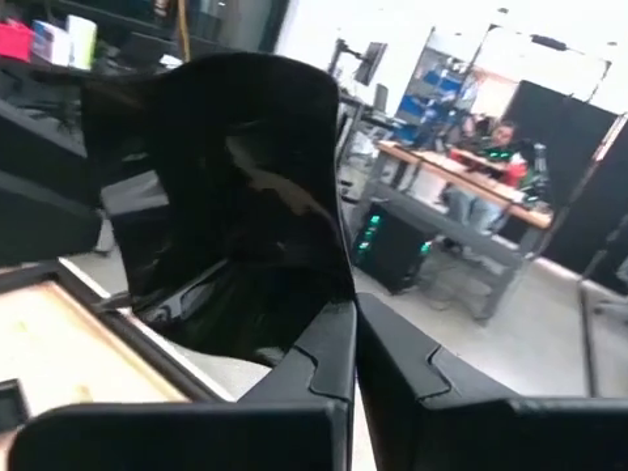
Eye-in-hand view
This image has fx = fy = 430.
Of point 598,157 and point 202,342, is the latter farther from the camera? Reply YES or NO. NO
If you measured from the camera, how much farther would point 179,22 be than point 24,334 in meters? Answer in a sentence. My estimate is 3.40 metres.
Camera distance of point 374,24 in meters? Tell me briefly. Approximately 4.90 metres.
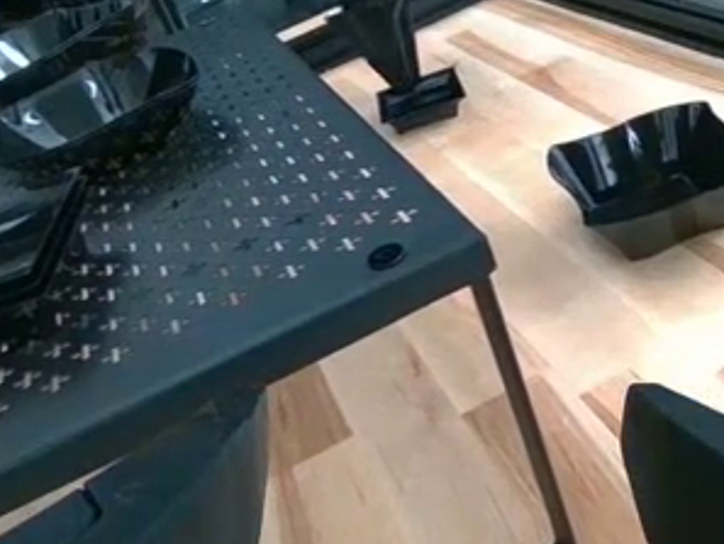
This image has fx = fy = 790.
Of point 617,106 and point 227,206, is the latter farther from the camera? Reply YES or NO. NO
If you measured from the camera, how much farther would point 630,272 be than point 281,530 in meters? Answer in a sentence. My estimate is 0.06 metres.
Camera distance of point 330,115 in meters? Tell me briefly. Approximately 0.27 metres.
